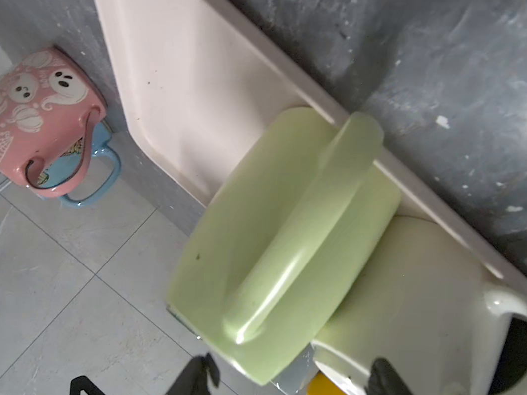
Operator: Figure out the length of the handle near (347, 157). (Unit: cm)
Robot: Around 8.9 centimeters
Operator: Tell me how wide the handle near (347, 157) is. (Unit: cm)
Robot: Around 1.4 centimeters
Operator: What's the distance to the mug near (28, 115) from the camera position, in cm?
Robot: Around 32.0 centimeters
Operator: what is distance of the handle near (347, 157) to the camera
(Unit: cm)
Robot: Around 11.0 centimeters
